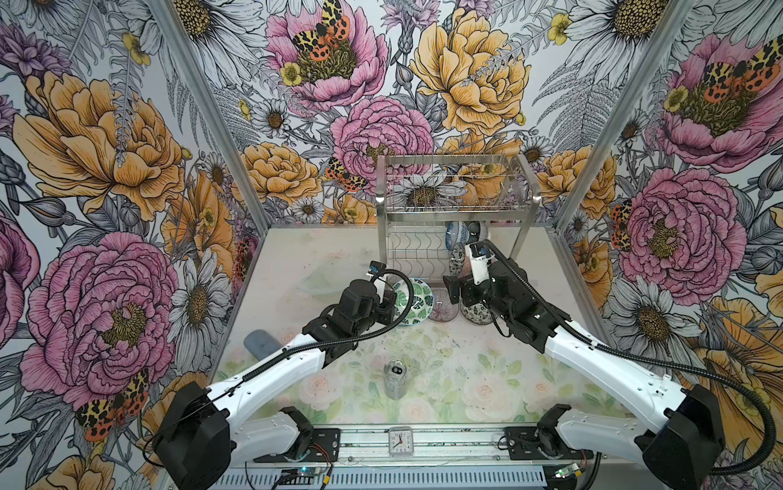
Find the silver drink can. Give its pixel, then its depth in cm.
(395, 370), 72.8 cm
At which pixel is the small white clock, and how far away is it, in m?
(400, 439), 0.743 m
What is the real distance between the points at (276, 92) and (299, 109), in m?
0.07
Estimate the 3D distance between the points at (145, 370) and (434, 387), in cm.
68.1
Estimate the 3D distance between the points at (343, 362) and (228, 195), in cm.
65.1
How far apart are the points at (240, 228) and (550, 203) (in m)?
1.16
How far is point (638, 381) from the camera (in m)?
0.45
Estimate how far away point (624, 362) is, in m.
0.47
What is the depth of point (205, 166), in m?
0.89
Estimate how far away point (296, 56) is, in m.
0.81
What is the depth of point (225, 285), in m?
0.99
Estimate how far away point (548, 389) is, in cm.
84.4
